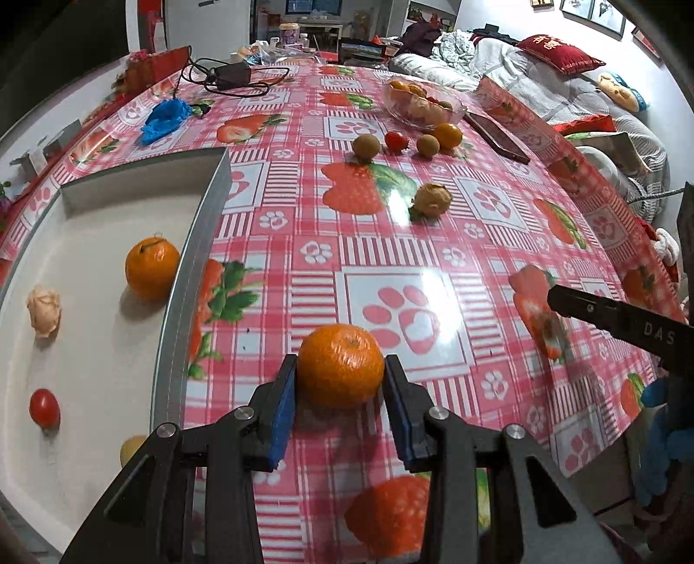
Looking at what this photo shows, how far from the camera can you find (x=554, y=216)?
0.804 ft

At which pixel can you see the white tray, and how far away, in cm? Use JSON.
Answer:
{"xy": [204, 225], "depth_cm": 14.2}

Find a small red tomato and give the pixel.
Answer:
(45, 407)

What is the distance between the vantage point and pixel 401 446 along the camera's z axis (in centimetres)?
7.3

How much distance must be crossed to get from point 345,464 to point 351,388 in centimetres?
4.3

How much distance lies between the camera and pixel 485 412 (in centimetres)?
12.1

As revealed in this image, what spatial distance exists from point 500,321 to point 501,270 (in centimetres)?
4.7

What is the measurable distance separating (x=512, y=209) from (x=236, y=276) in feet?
0.885

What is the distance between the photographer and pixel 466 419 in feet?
0.391

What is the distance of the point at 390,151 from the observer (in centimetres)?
24.8

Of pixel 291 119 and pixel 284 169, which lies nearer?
pixel 284 169

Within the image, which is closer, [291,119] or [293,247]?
[293,247]

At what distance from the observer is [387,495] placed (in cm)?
9.7

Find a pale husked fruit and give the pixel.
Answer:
[43,309]

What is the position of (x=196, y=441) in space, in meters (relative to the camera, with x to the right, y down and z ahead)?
(-0.044, 0.045, 0.064)

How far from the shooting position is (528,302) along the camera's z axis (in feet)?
0.541

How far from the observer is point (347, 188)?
20.3 cm

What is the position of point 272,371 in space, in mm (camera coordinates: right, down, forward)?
(-33, 37, 125)

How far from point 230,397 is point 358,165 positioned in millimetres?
214

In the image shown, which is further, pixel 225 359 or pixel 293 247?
pixel 293 247

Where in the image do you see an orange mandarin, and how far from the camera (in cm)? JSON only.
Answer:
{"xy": [341, 364], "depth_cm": 9.8}
